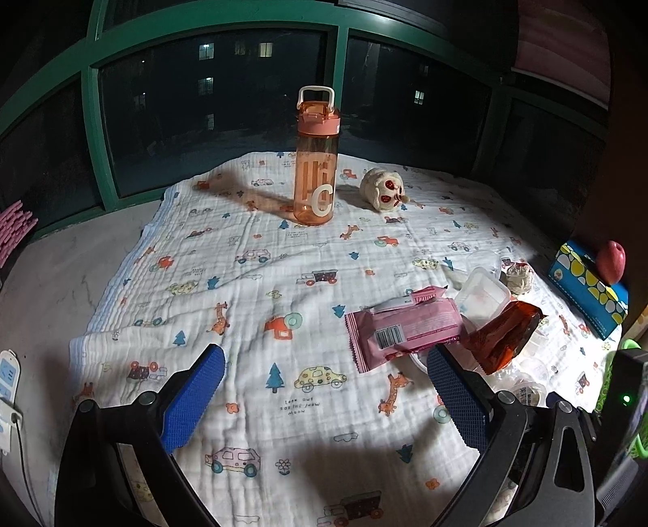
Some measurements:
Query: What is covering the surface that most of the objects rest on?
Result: A white cloth with a colourful print
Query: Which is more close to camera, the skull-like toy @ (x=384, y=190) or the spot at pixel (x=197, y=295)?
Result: The spot at pixel (x=197, y=295).
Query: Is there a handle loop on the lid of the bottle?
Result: Yes, the bottle's lid has a pale handle loop.
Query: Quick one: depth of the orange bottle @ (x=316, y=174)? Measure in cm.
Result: 37.7 centimetres.
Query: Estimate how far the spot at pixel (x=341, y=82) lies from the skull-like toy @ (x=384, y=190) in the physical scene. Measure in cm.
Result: 31.4 centimetres.
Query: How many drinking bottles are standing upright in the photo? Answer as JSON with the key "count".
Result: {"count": 1}
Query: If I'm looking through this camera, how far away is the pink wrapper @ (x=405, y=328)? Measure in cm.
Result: 25.0 centimetres.
